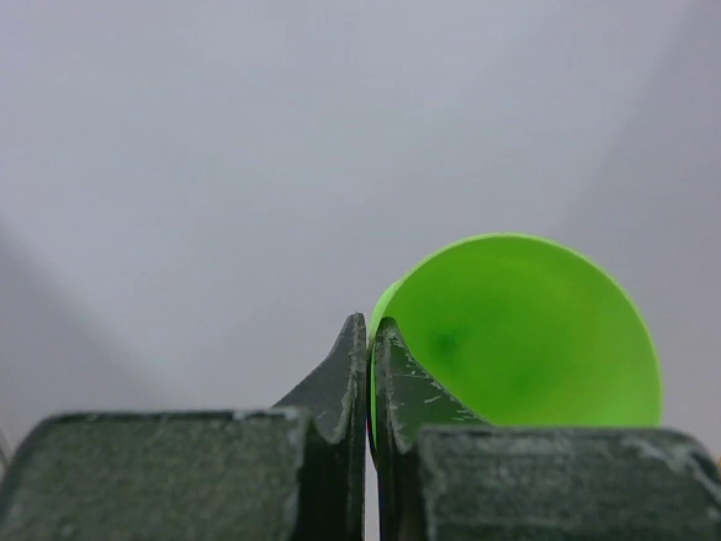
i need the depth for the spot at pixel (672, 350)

It's roughly 607 mm from the lens.

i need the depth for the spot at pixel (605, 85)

It's roughly 552 mm from the lens.

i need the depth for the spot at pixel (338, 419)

It's roughly 74 mm from the lens.

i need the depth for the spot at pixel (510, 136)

It's roughly 550 mm from the lens.

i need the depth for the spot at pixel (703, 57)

It's roughly 558 mm from the lens.

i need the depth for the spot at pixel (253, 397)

It's roughly 562 mm from the lens.

